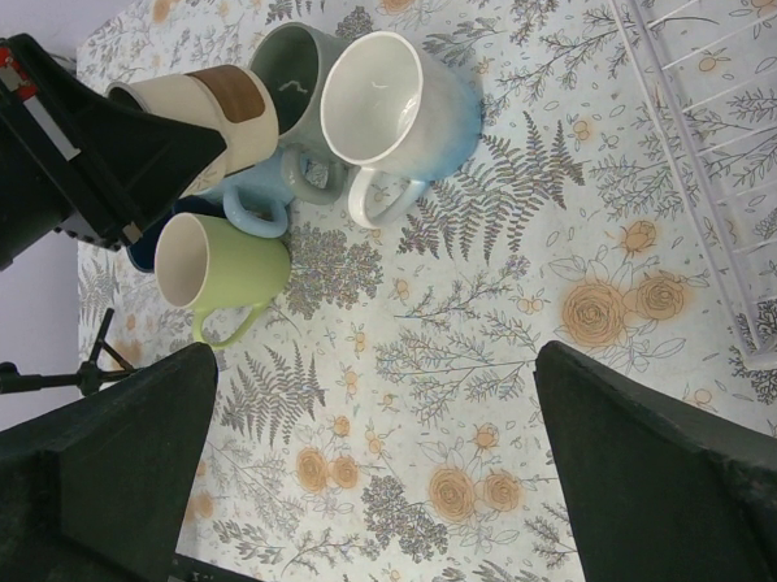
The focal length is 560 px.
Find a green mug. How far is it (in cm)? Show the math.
Position in the image: (221, 266)
Endpoints: (155, 259), (269, 302)
Apparent size = √((269 - 155)² + (302 - 259)²) = 122 px
Physical size ≈ 10.8 cm
Depth = focal length × physical size / apparent size = 560 × 10.8 / 122 = 49.6 cm
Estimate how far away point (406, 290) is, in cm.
45.5
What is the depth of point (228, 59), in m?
0.615
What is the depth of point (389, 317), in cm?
46.4
